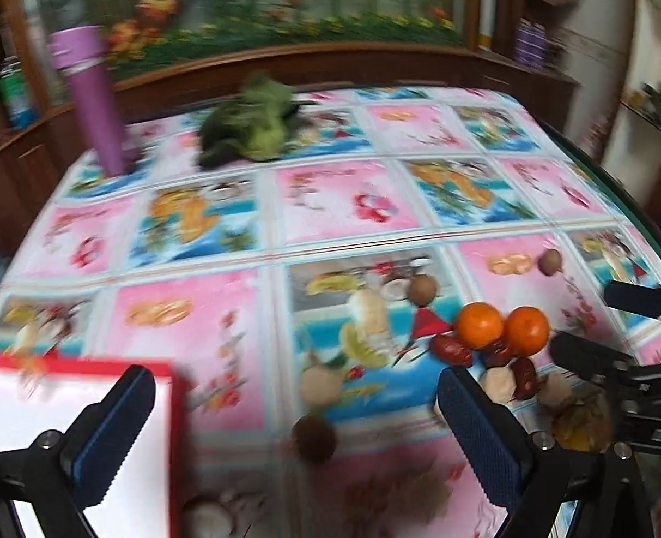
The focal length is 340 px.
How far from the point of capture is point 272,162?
358mm

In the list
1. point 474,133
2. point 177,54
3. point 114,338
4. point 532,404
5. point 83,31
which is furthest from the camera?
point 177,54

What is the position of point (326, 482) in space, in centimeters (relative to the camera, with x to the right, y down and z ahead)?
(0.1, 10.9, 14.8)

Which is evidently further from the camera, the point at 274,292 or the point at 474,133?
the point at 474,133

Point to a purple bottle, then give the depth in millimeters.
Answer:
[92,100], 286 millimeters

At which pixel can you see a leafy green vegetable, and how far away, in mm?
[253, 124], 317 mm

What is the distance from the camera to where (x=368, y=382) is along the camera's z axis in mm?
188

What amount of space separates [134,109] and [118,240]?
0.982 metres

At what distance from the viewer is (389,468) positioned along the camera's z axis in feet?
0.500

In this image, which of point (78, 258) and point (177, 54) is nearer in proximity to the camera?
point (78, 258)

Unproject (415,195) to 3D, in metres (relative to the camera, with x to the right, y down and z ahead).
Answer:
(0.083, -0.071, 0.314)

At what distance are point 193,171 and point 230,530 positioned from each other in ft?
1.156

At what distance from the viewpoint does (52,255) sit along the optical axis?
0.256m

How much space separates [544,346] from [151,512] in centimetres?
25.2

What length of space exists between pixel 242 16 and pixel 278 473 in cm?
128.1

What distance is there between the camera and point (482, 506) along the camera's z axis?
0.133 meters

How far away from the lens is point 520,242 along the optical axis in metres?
0.271

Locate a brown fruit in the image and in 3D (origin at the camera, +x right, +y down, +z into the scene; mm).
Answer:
(314,439), at (-6, 82, 147)

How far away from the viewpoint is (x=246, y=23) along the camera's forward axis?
0.927 metres

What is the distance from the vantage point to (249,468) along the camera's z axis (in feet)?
0.494
